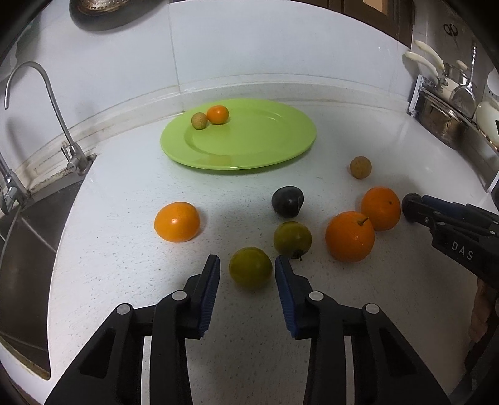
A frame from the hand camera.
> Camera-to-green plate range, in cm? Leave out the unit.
20.8
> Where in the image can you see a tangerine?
(177,221)
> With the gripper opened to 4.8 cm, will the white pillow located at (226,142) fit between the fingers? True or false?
not visible
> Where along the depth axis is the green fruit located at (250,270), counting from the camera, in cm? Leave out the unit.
11.6
